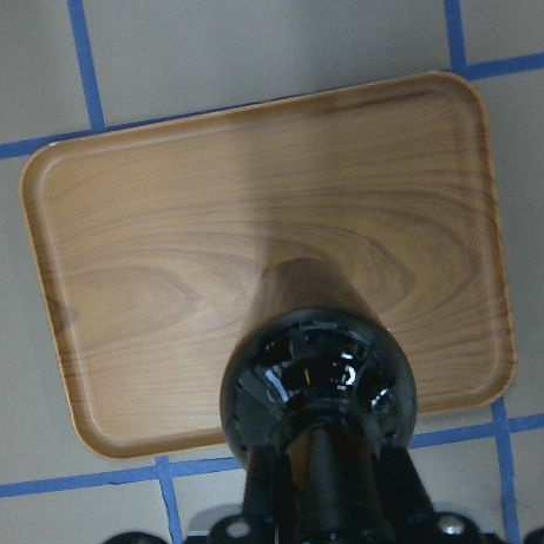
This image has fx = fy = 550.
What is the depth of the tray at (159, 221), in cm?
37.6
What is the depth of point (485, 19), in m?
0.351
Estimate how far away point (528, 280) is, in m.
0.371
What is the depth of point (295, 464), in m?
0.152
